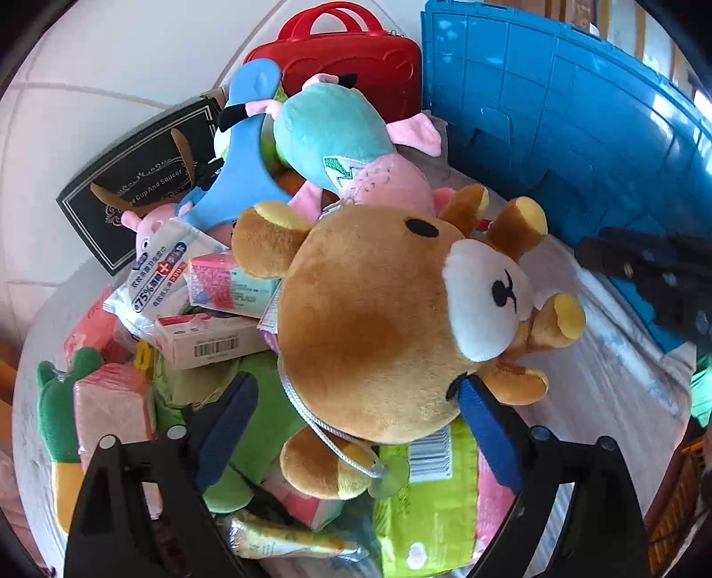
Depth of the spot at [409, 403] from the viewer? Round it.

approx. 4 inches

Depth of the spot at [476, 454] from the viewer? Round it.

approx. 5 inches

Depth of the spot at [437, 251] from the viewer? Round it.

approx. 4 inches

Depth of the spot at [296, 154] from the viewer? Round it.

approx. 7 inches

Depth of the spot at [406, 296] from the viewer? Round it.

approx. 4 inches

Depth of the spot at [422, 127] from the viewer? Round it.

approx. 8 inches

